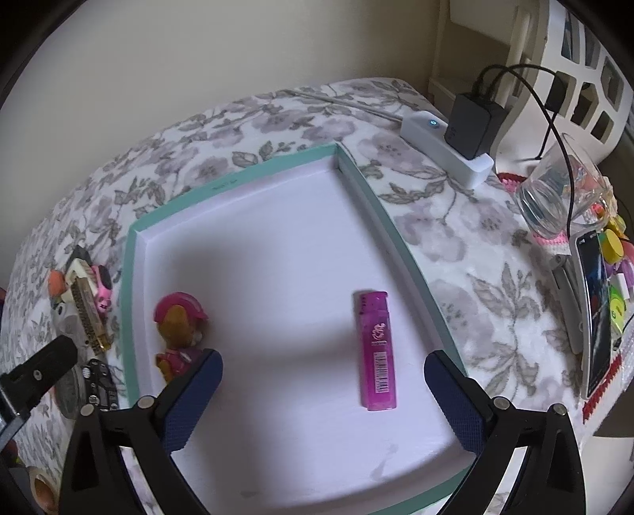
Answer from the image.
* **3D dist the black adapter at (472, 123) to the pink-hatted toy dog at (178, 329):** 29 cm
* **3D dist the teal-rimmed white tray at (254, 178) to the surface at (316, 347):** 16 cm
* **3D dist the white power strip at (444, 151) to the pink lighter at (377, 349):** 22 cm
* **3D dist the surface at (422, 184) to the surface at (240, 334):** 22 cm
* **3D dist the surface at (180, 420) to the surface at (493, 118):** 29 cm
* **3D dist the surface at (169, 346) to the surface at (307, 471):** 13 cm
